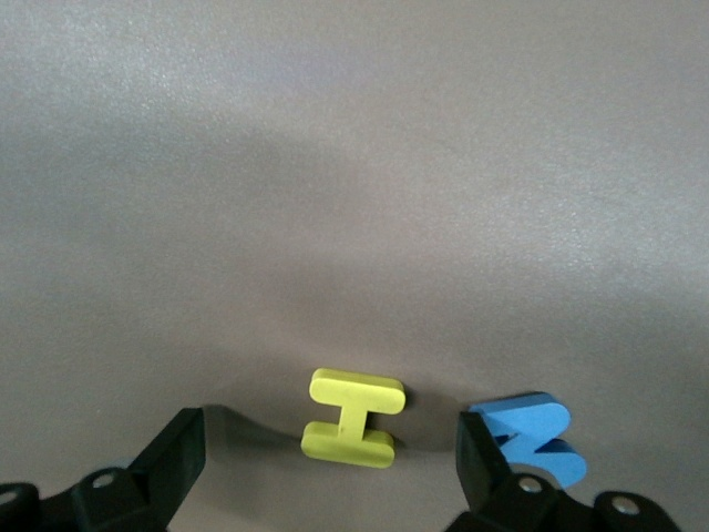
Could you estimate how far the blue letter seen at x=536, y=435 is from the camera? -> 14.4 centimetres
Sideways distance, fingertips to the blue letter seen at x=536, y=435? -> 7.1 centimetres right
